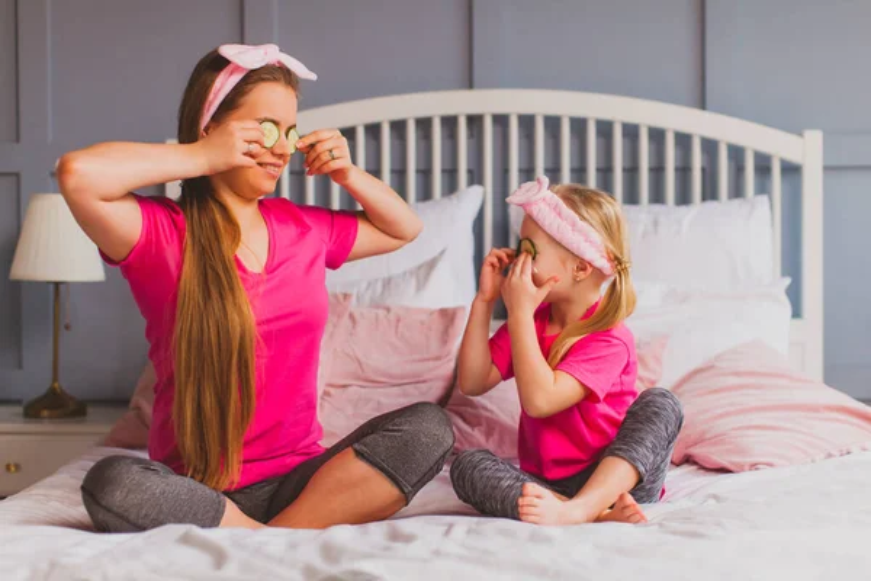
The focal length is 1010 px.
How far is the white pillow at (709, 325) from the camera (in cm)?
219.5
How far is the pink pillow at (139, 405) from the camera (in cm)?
209.0
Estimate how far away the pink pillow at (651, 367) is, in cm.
204.3
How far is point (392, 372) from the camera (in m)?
2.082
